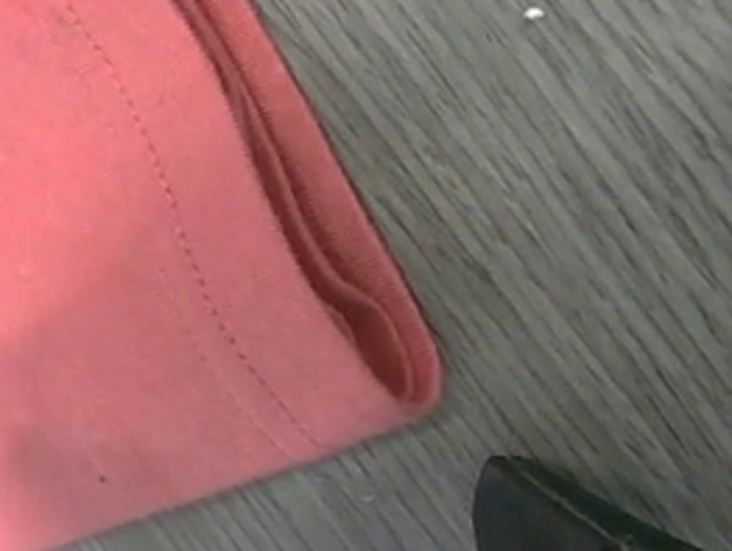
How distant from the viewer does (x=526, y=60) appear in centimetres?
13.6

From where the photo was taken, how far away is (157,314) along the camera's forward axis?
6.47 inches

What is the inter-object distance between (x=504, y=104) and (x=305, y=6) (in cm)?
2.9

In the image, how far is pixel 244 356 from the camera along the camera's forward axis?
154 millimetres

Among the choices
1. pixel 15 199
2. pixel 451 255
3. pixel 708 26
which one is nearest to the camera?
pixel 708 26

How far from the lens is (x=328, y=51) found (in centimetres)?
14.5

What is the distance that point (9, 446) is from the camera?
0.188 meters

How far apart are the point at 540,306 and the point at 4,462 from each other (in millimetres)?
102

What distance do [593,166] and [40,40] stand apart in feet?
0.265

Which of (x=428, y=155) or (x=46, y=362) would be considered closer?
(x=428, y=155)

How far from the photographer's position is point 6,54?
0.163 meters

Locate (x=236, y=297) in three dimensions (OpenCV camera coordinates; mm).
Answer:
(-19, 3, 156)

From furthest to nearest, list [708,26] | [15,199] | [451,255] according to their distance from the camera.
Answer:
1. [15,199]
2. [451,255]
3. [708,26]

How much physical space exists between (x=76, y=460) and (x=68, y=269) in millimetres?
34

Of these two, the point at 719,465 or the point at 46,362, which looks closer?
the point at 719,465

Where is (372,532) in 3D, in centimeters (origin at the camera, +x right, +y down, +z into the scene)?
(0.1, 3.9, 16.7)

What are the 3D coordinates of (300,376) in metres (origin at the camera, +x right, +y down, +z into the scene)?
(-0.009, 0.014, 0.152)

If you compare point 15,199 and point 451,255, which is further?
point 15,199

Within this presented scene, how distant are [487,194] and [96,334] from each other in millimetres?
68

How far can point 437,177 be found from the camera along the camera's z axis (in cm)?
14.5

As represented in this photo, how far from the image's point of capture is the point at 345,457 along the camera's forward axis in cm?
16.5

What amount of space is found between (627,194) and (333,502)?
0.065 metres

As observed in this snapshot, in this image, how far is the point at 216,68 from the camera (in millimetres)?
148
